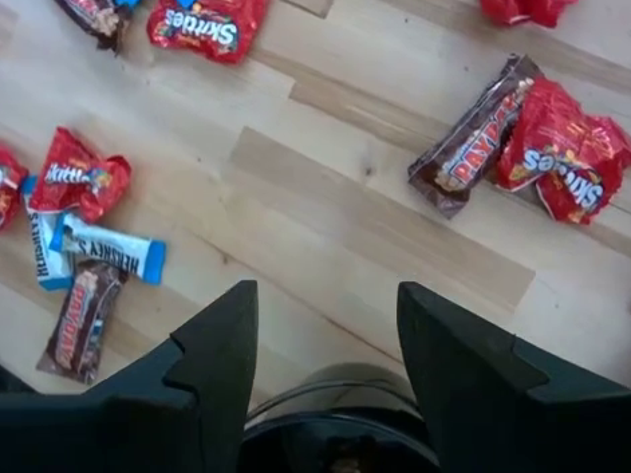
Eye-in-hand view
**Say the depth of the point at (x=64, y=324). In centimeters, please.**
That's 32.2 cm.

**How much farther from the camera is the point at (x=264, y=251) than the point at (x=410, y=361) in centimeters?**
21.6 cm more distance.

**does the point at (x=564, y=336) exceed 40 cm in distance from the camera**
No.

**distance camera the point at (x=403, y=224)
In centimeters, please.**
29.5 cm or so.

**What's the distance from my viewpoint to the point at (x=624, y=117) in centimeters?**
I'd estimate 26.6 cm.

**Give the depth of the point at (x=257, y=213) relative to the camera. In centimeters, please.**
I'd estimate 31.3 cm.

